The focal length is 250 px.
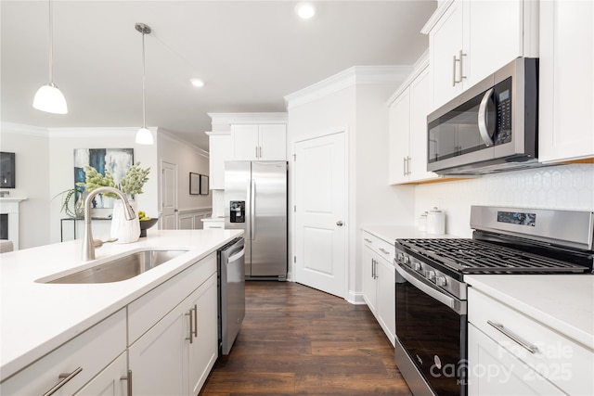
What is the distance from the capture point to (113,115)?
460cm

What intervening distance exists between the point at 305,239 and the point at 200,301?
84.9 inches

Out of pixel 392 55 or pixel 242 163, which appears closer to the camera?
pixel 392 55

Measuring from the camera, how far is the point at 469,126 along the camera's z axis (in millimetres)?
1380

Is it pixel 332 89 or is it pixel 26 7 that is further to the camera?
pixel 332 89

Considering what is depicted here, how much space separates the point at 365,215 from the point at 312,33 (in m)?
1.94

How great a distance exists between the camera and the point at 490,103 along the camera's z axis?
1.19 metres

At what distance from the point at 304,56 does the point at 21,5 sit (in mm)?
2300

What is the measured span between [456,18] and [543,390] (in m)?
1.81

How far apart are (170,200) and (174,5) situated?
466 centimetres

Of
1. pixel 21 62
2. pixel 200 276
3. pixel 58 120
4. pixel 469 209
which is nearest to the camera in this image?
pixel 200 276

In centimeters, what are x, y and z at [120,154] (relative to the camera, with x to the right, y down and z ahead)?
(-372, -92, 536)

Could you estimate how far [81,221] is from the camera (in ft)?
17.9

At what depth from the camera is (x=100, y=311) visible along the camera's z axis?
699 mm

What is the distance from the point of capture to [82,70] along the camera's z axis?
2959 mm

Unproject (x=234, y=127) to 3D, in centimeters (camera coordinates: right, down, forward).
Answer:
(-102, -115, 416)

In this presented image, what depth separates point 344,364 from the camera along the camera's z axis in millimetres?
1848

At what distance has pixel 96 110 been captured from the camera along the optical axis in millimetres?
4352

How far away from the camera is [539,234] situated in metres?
1.25

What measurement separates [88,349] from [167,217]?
5567 mm

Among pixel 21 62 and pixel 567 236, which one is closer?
pixel 567 236

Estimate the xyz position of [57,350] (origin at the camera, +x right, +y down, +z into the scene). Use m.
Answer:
(-0.55, 0.35, 0.59)

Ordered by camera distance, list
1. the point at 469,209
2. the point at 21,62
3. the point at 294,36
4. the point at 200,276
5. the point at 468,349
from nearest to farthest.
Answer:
the point at 468,349 → the point at 200,276 → the point at 469,209 → the point at 294,36 → the point at 21,62
